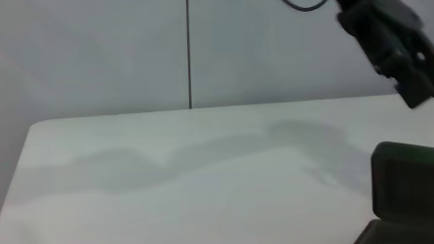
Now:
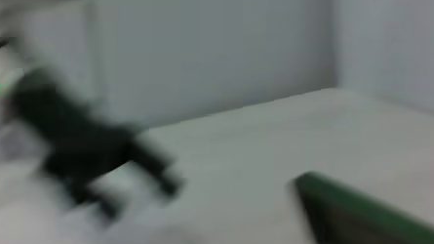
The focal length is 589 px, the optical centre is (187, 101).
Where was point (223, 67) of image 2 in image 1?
[301, 58]
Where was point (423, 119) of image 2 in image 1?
out of view
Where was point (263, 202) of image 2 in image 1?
[330, 201]
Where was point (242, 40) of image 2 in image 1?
[325, 32]
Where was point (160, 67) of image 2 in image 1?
[237, 49]
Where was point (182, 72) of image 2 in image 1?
[259, 57]
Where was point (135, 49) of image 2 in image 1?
[214, 26]
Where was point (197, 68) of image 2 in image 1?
[274, 55]
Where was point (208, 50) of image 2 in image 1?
[288, 37]
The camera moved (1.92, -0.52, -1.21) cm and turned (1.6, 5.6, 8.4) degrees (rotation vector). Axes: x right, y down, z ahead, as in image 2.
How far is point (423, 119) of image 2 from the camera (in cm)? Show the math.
Same point in image 1: out of view, so can't triangulate
Depth by eye ≈ 73.3 cm
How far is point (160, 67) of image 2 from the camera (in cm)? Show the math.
Same point in image 1: (237, 49)
Lens distortion: small
Corrected for the turn = (237, 49) rotated by (-1.6, -5.6, -8.4) degrees = (173, 63)
Disparity in x = 173 - 160 = 13 px
Pixels from centre = 173 - 187 = -14 px
Depth = (focal length * move right - pixels from centre * move ahead) / disparity = (589 * 1.92 - (-14) * (-1.21)) / 13 = (1130.88 - 16.94) / 13 = 1113.94 / 13 = 85.7 cm
